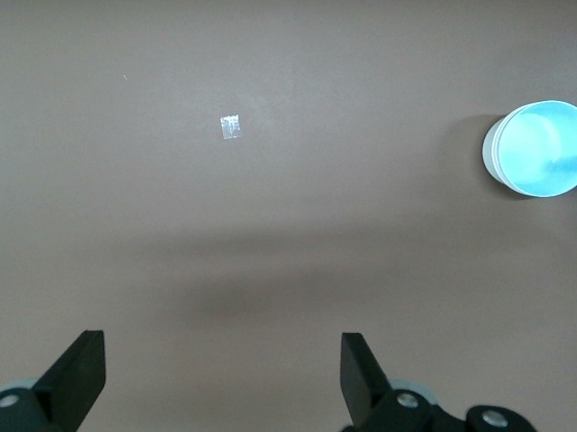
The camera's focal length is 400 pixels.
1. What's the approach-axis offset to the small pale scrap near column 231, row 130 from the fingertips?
15.8 inches.
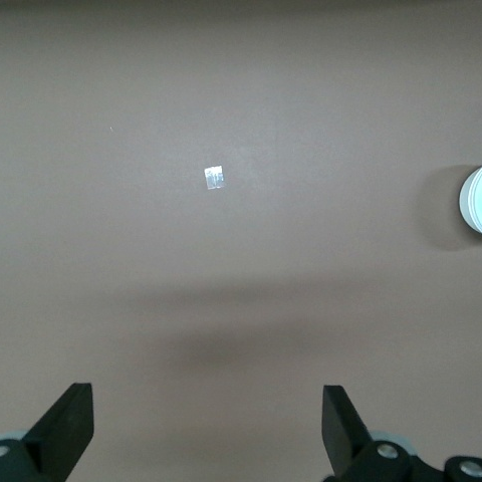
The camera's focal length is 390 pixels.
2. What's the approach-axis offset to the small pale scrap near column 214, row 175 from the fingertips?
15.8 inches.
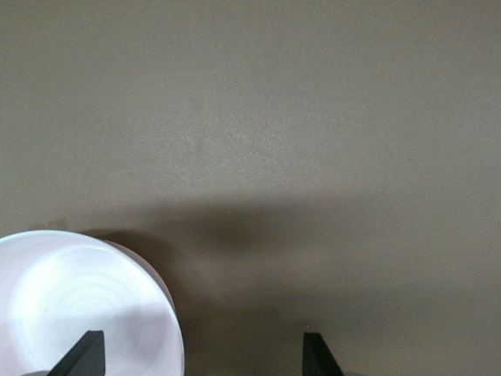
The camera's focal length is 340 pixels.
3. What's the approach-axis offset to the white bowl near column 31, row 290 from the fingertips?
1.2 inches.
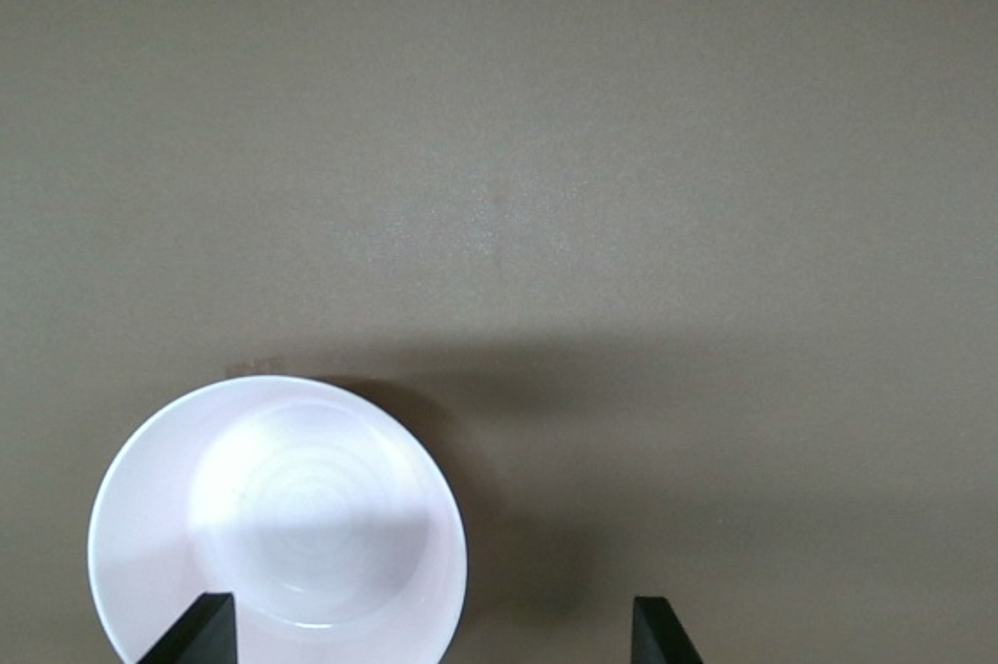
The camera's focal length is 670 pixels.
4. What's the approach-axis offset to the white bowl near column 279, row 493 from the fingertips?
3.5 inches.
